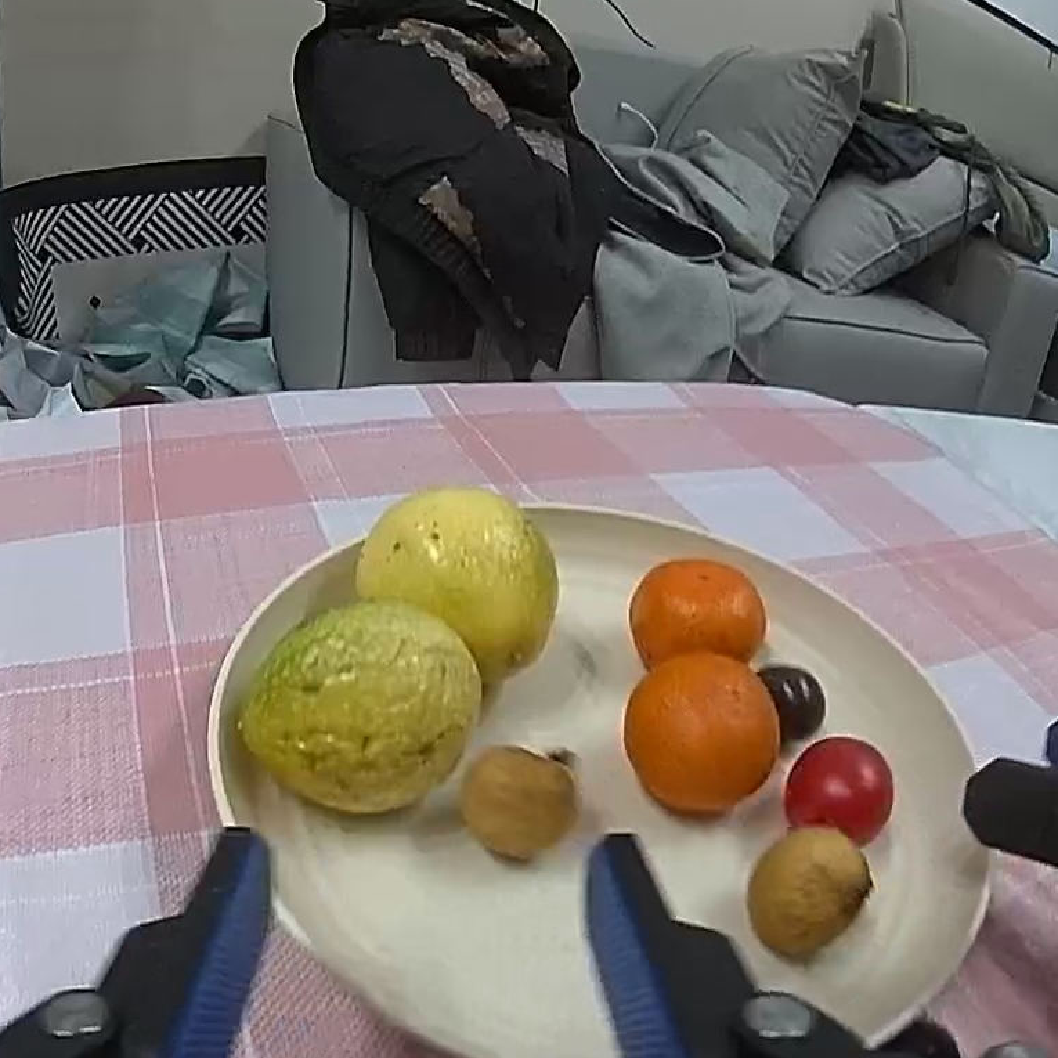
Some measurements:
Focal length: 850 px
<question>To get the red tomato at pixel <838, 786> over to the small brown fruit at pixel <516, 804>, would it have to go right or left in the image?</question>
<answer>Left</answer>
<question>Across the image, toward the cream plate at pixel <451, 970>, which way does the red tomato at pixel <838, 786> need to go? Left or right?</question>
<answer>Left</answer>
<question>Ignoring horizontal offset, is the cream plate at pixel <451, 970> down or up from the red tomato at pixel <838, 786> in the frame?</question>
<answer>Down</answer>
